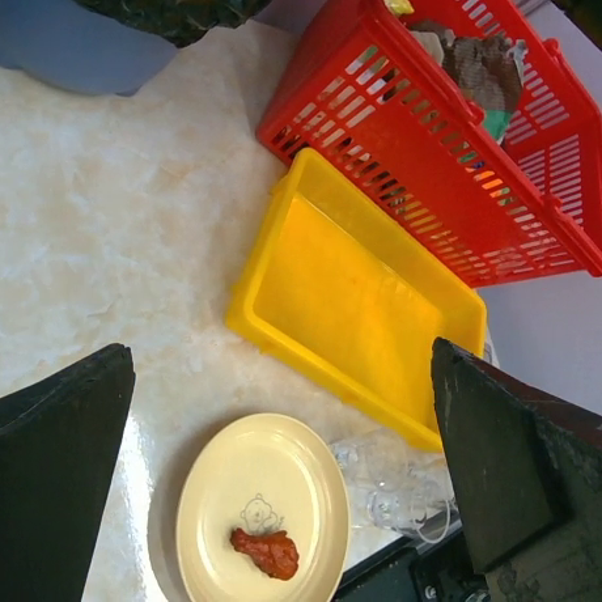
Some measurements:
The gap between the jaw tips and the plate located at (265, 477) is about 40 centimeters.
